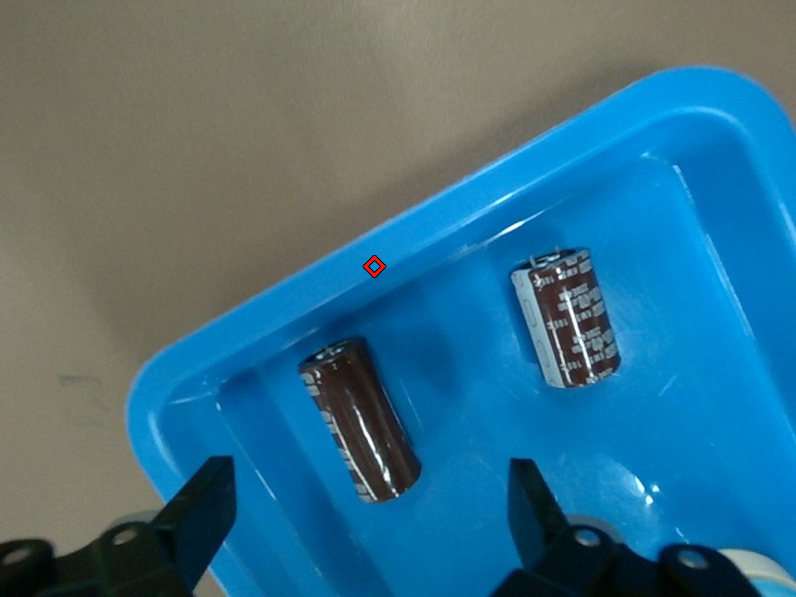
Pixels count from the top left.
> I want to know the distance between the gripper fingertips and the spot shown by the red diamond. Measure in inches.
Approximately 3.0 inches
